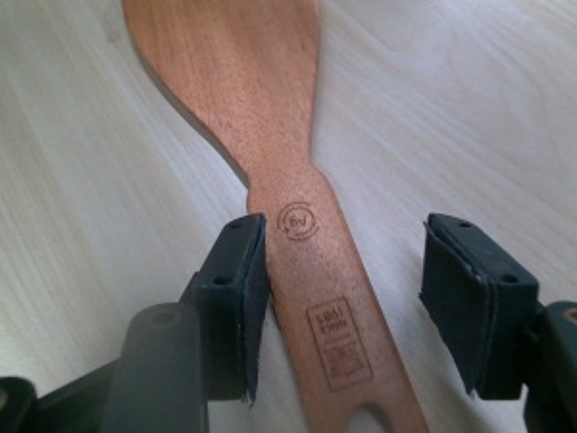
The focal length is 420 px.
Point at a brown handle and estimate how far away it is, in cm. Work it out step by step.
Pixel: (347, 366)
Opposite edges: (284, 335), (375, 299)
Size in the image = √((375 − 284)² + (335 − 299)²) = 98 px
Actual size ≈ 2.1 cm
Distance = focal length × actual size ÷ size in the image = 420 × 2.1 ÷ 98 = 9.0 cm
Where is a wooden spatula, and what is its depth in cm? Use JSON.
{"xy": [225, 43], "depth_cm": 15.0}
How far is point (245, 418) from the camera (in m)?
0.101
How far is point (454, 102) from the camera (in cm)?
13.9
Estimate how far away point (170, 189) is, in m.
0.131
